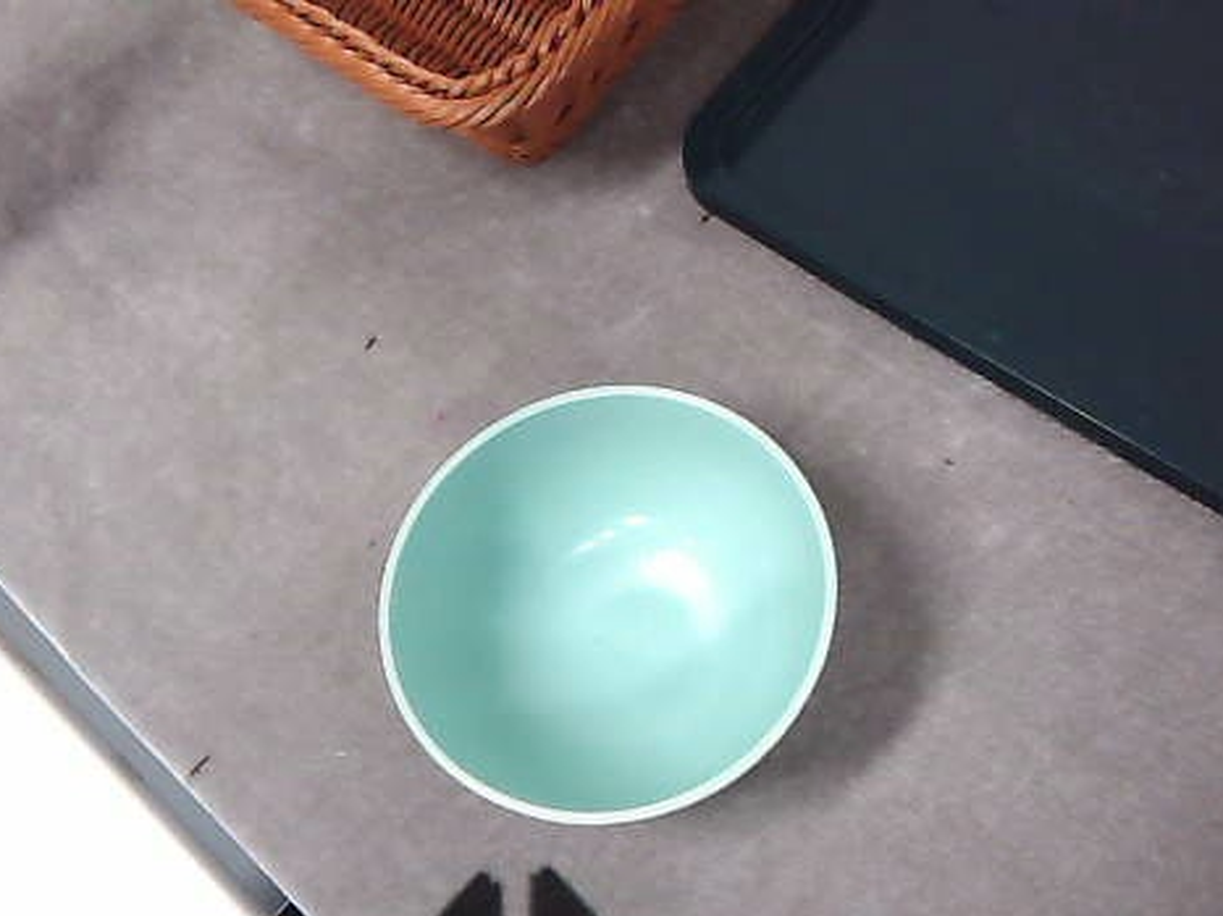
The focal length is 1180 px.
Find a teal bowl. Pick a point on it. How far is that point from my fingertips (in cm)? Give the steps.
Where the fingertips would meet: at (518, 910), depth: about 12.3 cm
Teal bowl: at (607, 604), depth: about 35.8 cm
Ahead = object depth - fingertip depth = 35.8 - 12.3 = 23.5 cm
Right of the fingertips: about 2.9 cm
Down from the fingertips: about -3.6 cm
Straight-line distance = sqrt(ahead^2 + right^2 + down^2) = sqrt(23.5^2 + 2.9^2 + (-3.6)^2) = 24.0 cm
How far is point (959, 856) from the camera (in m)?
0.313
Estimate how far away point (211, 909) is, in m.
0.367
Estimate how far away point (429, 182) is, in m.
0.436
